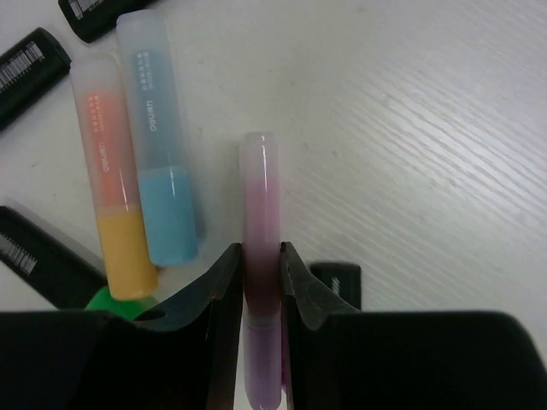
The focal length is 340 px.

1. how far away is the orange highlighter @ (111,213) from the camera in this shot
~0.154 m
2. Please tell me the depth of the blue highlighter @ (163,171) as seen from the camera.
~0.151 m
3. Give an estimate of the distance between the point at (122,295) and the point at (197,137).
~0.083 m
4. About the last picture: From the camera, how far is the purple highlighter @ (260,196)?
~0.137 m
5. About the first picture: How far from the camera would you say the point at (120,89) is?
~0.156 m
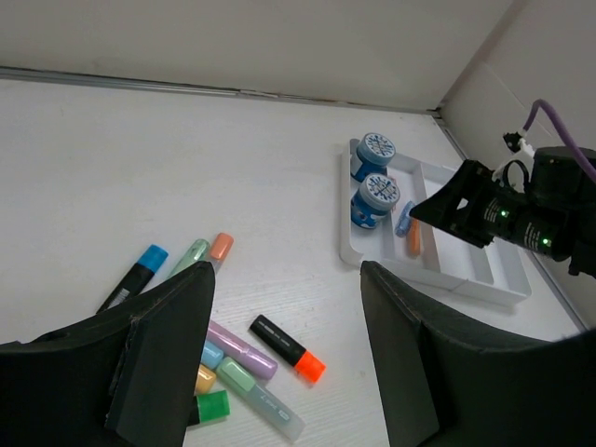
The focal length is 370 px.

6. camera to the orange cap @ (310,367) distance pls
~0.429 m
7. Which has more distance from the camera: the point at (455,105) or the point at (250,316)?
The point at (455,105)
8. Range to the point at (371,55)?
~0.763 m
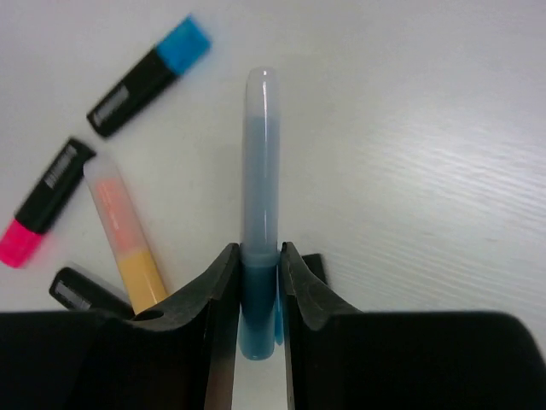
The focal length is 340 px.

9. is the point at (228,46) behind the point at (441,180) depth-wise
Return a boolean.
True
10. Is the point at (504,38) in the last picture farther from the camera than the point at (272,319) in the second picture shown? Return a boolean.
False
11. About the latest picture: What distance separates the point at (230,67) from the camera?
~0.226 m
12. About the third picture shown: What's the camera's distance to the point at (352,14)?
~0.212 m
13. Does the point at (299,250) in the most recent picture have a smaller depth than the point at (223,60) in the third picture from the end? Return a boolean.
False
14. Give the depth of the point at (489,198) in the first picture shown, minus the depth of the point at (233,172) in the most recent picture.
-0.070 m
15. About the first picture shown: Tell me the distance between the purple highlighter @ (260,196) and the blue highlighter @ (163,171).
~0.048 m
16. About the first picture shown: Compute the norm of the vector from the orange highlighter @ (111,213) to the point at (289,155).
~0.086 m
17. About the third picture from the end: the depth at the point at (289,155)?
~0.158 m
